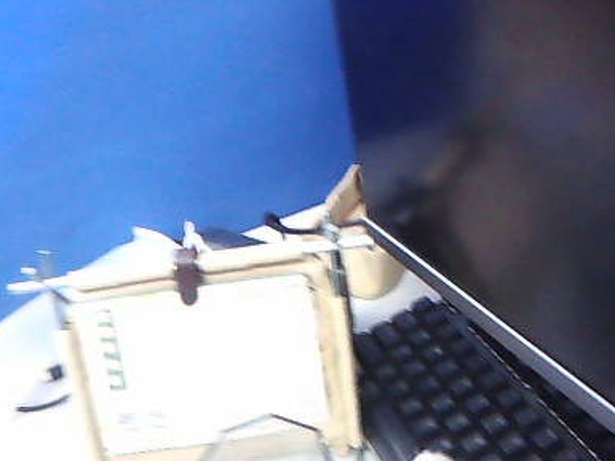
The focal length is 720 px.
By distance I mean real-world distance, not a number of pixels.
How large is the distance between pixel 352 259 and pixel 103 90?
26.6 cm

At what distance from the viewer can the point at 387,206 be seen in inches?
18.74

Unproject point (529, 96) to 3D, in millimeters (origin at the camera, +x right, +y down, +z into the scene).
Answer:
(95, -57, 307)

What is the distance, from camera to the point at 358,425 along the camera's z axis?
1.694 ft

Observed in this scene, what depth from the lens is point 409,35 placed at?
36.5 cm

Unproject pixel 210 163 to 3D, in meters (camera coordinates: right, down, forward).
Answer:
(-0.096, -0.066, 0.716)

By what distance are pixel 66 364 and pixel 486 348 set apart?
0.998 ft

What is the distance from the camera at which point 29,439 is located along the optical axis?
0.60 metres

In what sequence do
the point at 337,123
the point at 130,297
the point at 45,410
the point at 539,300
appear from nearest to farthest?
1. the point at 539,300
2. the point at 130,297
3. the point at 45,410
4. the point at 337,123

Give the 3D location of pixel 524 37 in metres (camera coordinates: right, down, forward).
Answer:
(0.089, -0.079, 0.293)

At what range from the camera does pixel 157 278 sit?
1.643ft

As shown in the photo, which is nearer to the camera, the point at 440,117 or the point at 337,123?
the point at 440,117

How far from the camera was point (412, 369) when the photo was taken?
53.9 centimetres

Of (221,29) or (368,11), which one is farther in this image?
(221,29)

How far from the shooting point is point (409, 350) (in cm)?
55.7

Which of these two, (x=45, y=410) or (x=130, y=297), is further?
(x=45, y=410)

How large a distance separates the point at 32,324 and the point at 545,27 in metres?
0.53

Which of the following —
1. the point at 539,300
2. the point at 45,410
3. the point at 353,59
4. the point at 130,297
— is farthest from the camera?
the point at 45,410

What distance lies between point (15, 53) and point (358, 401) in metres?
0.39

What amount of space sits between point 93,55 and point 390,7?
342 millimetres

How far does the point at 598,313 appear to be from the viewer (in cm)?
33.3

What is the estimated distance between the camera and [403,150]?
42.3 cm

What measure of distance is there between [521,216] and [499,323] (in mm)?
88
